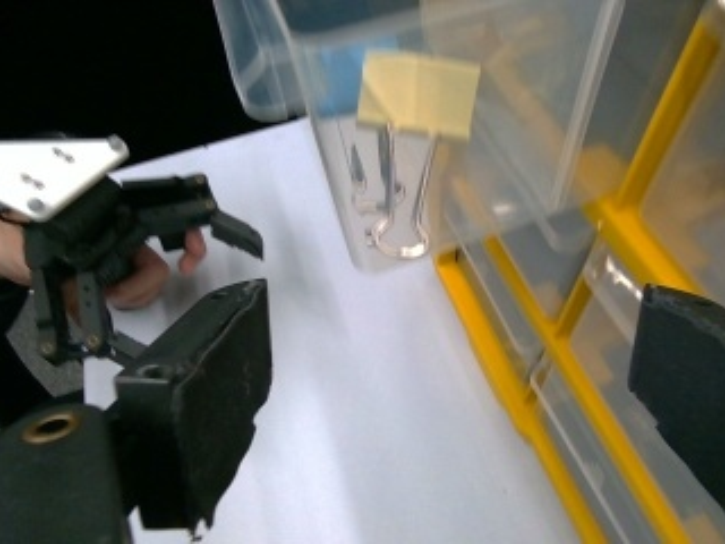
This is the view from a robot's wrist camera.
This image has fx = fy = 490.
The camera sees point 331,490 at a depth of 32 cm.
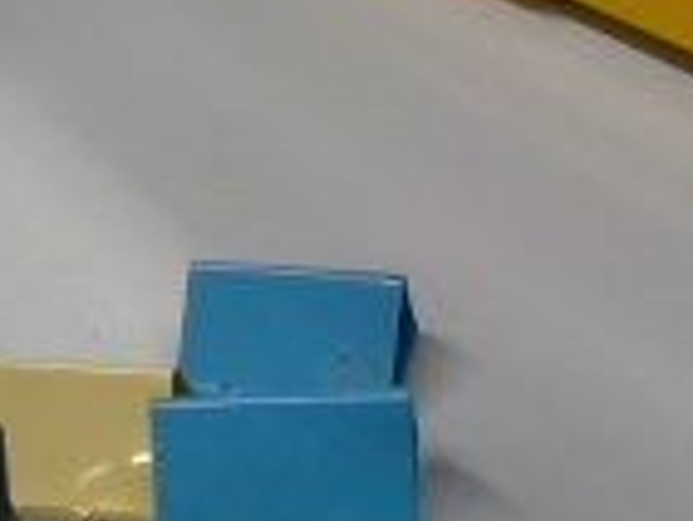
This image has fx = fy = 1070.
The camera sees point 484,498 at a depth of 18 cm.
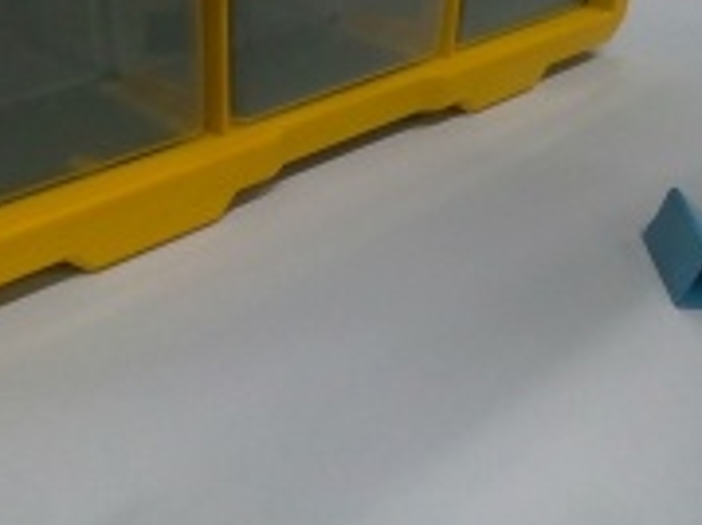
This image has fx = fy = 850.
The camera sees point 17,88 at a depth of 23 cm.
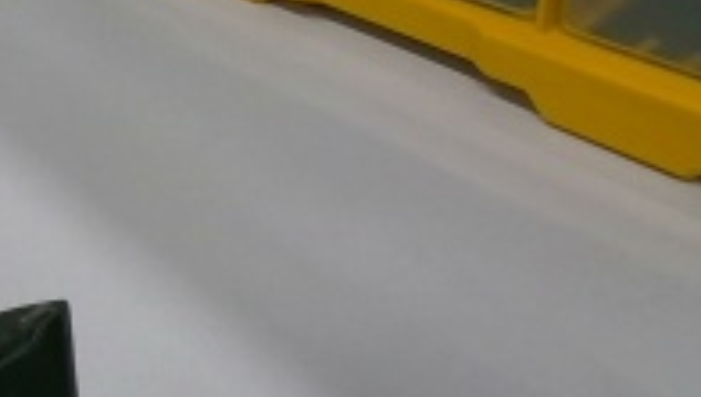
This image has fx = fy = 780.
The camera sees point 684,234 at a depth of 20 cm.
